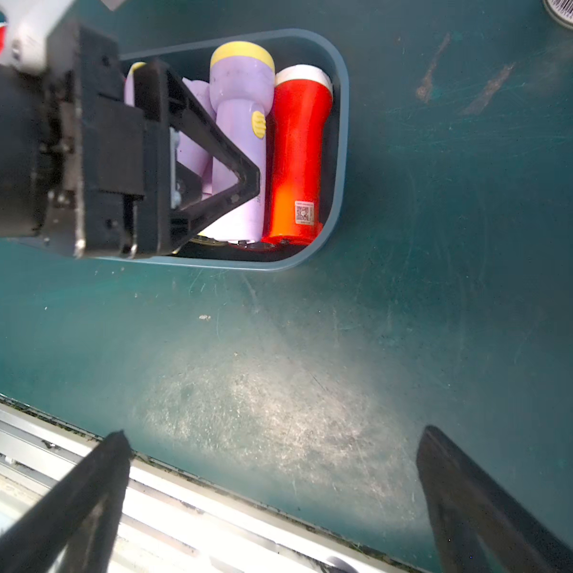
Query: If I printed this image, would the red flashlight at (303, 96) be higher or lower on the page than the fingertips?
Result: higher
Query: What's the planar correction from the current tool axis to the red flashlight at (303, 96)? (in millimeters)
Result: right by 27 mm, up by 90 mm
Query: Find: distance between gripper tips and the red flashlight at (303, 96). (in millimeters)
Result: 215 mm
